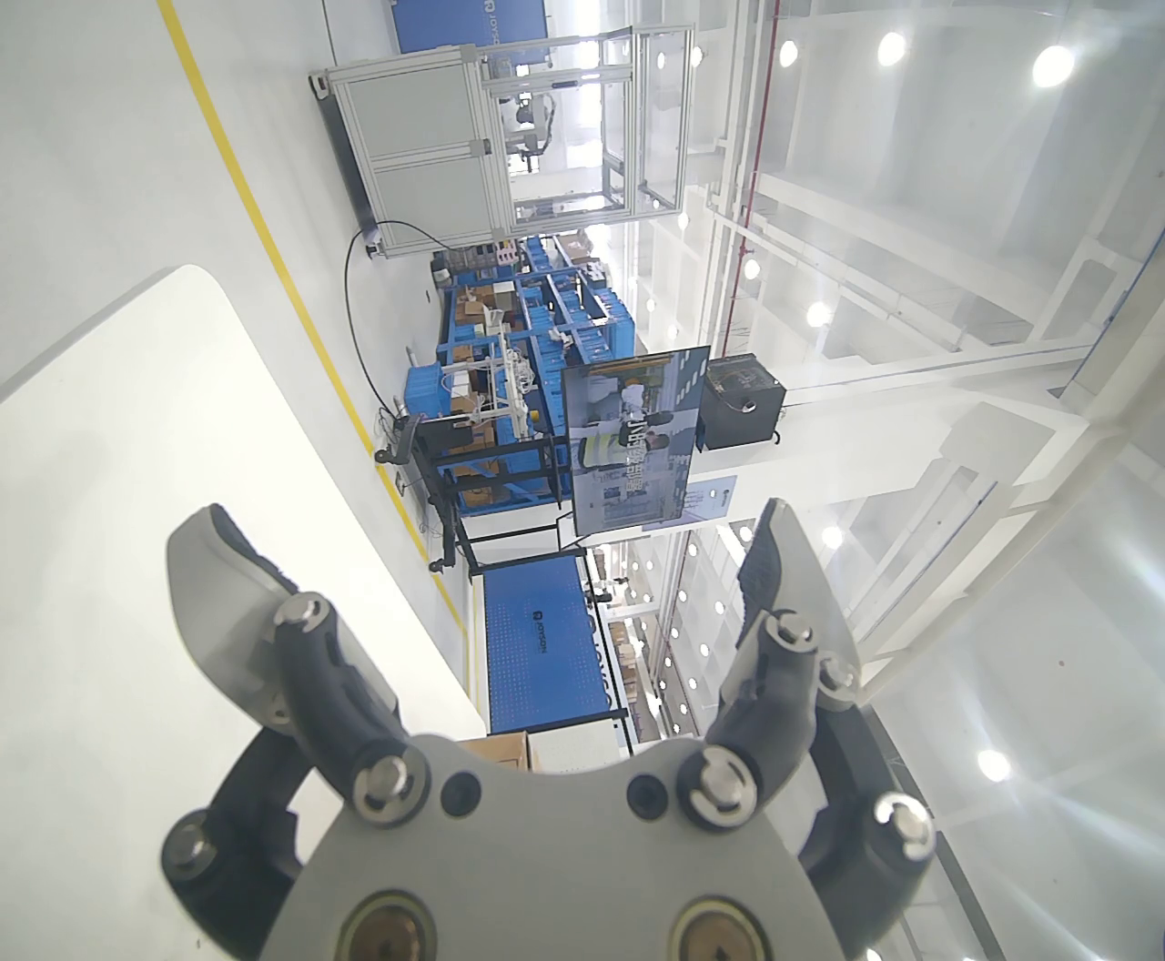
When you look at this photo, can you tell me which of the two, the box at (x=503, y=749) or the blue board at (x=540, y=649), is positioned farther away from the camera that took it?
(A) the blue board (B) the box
A
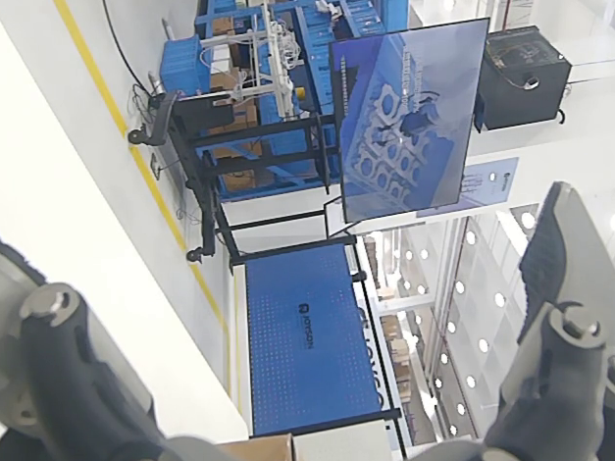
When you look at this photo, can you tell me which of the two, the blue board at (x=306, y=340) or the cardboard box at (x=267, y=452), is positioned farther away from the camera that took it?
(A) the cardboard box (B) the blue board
B
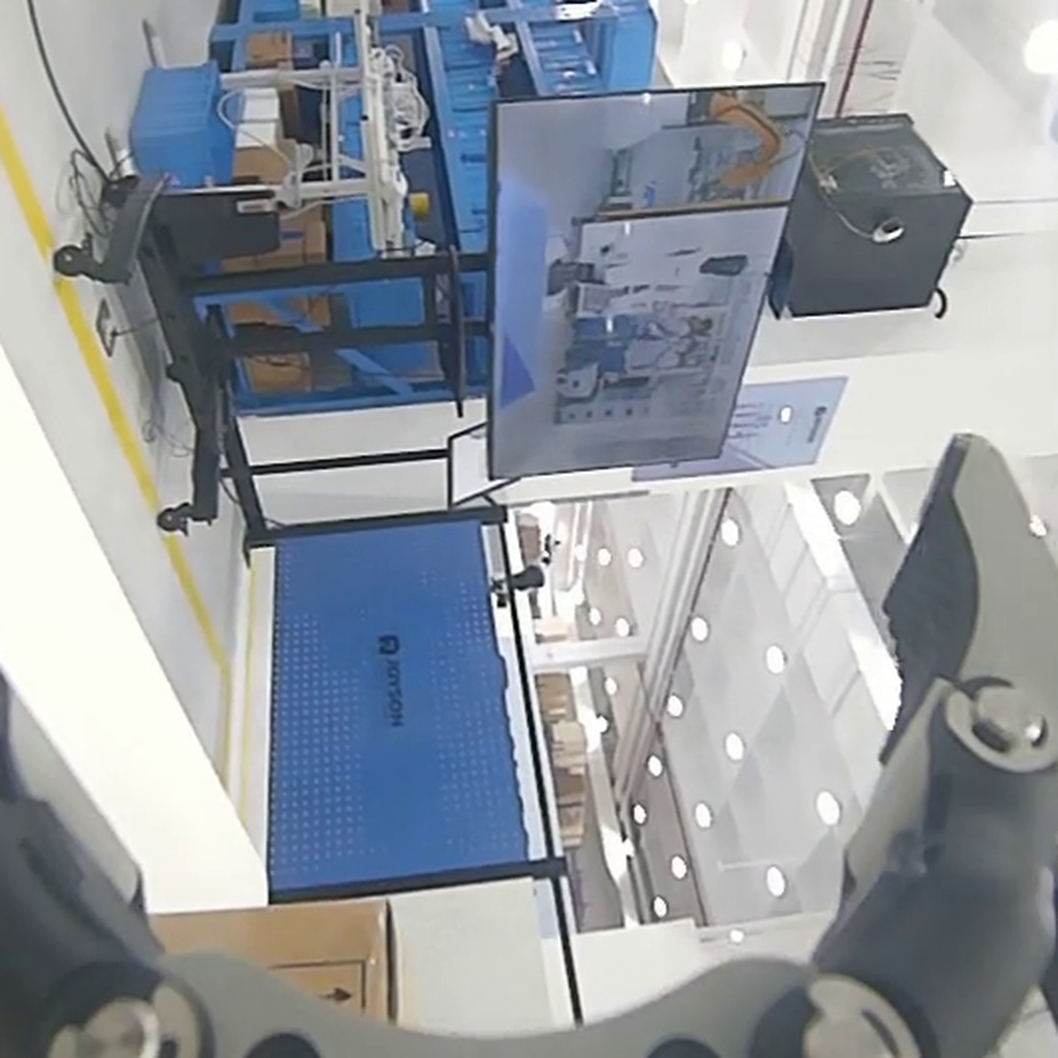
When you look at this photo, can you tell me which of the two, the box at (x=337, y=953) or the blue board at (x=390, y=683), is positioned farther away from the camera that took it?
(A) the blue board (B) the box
A
